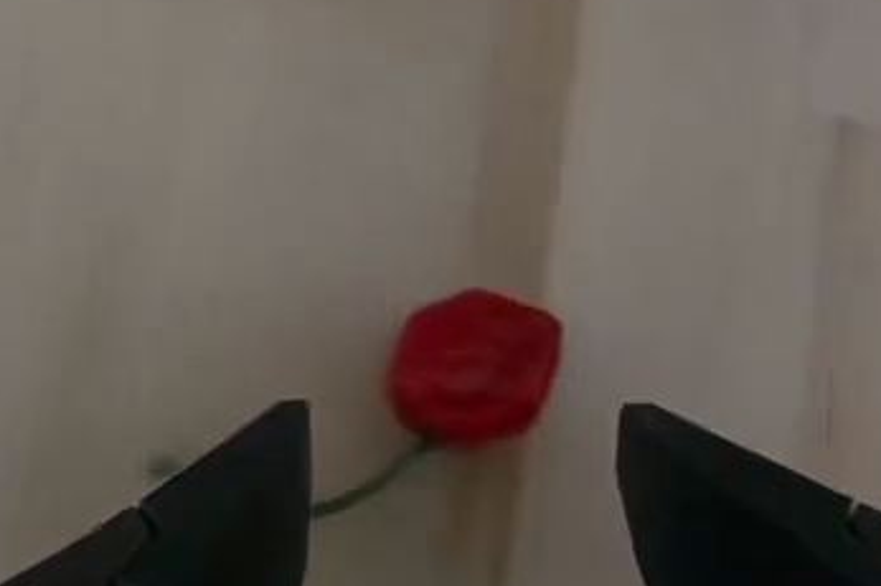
the thin stem near (374, 485) distance along gripper axis	0.5 inches
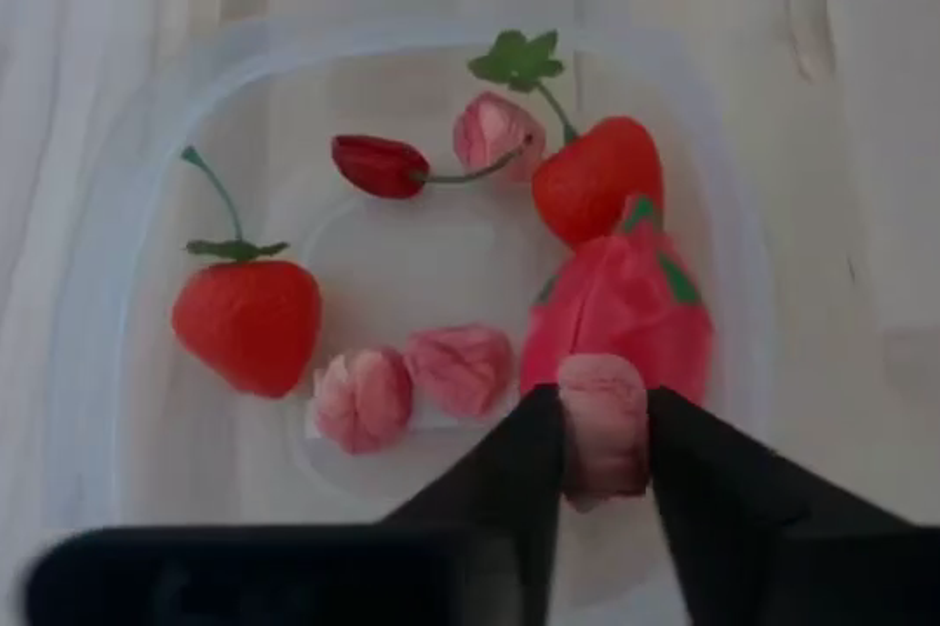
the tupperware near (105, 226) distance along gripper axis	4.2 inches
